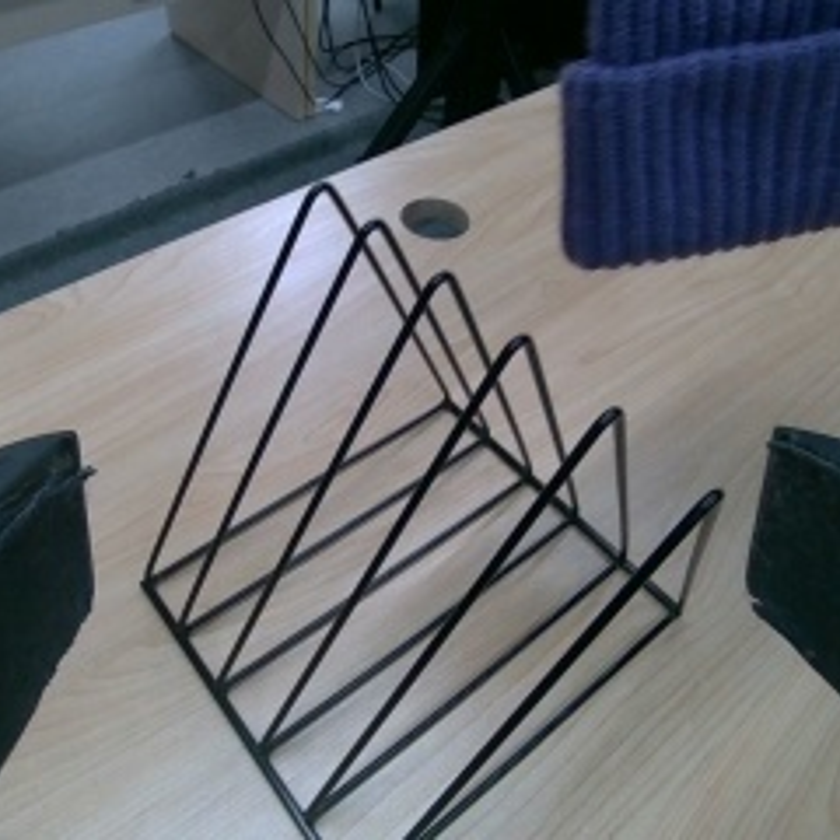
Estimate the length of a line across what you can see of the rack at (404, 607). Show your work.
True span ≈ 23.0 cm
Edge pixels: (206, 418), (576, 712)
Apparent span = sqrt((576 - 206)^2 + (712 - 418)^2) = 473 px
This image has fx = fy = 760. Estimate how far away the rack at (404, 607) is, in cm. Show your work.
Depth = focal length * true span / apparent span = 760 * 23.0 / 473 = 37.0 cm
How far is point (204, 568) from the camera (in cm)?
31.2
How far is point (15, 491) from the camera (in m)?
0.074
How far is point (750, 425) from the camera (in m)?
0.426
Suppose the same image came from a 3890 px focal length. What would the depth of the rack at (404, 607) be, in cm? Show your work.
Depth = focal length * true span / apparent span = 3890 * 23.0 / 473 = 189.2 cm
